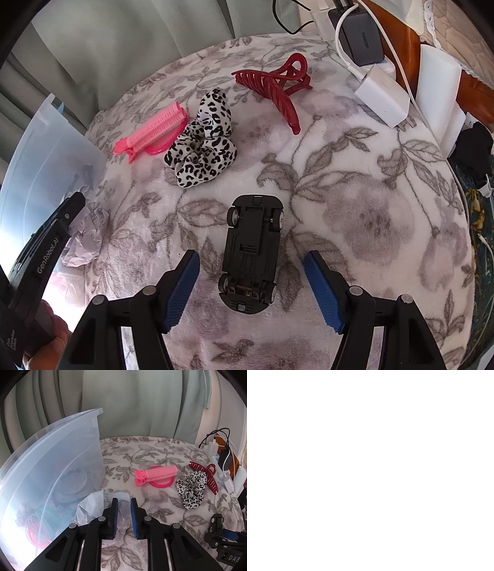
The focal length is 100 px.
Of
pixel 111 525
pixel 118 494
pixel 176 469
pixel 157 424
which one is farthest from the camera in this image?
pixel 157 424

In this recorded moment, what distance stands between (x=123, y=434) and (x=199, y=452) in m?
0.342

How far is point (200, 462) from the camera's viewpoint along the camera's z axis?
251 mm

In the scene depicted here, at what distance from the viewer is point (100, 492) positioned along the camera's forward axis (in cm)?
12.2

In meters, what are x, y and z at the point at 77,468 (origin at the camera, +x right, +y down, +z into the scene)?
(-0.063, -0.010, 0.121)

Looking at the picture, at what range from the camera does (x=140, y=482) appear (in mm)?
210

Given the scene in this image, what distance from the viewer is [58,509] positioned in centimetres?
8.4

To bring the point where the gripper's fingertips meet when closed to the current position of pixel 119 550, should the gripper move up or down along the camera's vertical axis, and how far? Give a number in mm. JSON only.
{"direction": "down", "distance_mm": 88}

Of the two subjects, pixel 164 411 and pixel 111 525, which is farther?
pixel 164 411

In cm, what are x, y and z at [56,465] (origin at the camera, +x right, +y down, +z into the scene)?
(-6.6, -1.0, 7.6)

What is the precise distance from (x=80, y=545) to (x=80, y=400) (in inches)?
17.01

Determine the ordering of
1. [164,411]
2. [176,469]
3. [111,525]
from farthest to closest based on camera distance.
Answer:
[164,411] → [176,469] → [111,525]

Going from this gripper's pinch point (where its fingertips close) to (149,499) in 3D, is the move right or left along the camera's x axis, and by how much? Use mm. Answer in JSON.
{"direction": "right", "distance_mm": 54}

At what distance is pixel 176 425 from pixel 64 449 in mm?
378

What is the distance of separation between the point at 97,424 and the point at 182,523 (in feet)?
0.796

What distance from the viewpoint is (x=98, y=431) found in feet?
0.530

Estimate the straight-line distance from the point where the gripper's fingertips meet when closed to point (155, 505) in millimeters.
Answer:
83

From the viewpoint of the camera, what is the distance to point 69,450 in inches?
3.65

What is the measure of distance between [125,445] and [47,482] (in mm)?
317

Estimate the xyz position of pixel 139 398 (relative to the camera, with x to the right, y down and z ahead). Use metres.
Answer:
(0.057, -0.281, 0.251)

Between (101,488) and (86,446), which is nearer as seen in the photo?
(86,446)

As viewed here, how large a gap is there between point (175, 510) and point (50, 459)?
211 millimetres

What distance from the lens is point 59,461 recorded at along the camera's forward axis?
0.260ft

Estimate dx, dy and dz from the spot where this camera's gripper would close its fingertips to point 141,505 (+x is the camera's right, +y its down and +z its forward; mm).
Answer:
(37, 24, 48)

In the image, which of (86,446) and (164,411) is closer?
(86,446)

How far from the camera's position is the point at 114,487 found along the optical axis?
0.716ft

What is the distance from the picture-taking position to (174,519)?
149 mm
